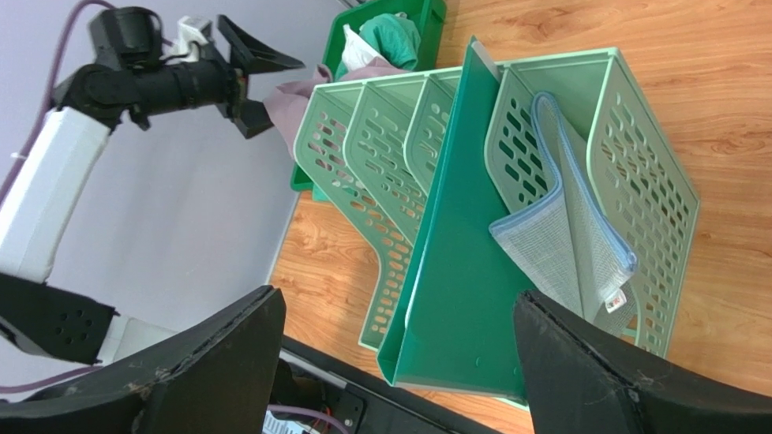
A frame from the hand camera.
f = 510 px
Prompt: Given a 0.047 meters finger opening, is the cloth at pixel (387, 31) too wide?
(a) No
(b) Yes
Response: (b)

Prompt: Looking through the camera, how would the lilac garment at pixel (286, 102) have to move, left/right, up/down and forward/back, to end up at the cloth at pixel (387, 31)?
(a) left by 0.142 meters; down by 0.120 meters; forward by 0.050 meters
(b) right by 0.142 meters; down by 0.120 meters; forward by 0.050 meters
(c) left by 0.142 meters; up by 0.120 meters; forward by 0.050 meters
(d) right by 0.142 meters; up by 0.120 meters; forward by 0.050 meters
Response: (d)

